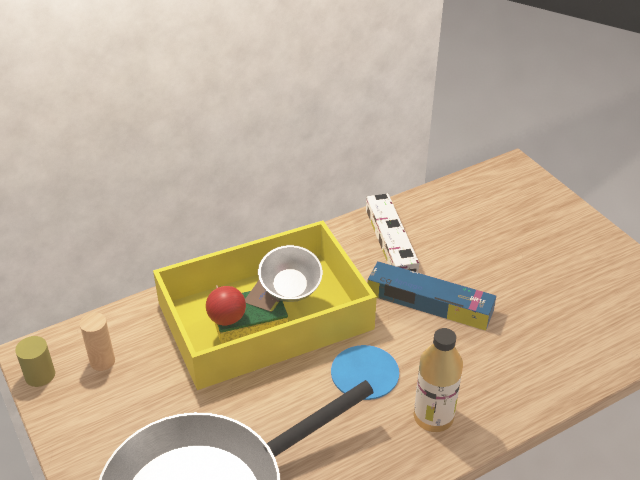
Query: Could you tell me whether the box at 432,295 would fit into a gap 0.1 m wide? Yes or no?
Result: yes
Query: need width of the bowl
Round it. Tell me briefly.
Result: Probably around 0.1 m.
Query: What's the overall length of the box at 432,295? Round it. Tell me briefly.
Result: 0.2 m or so.
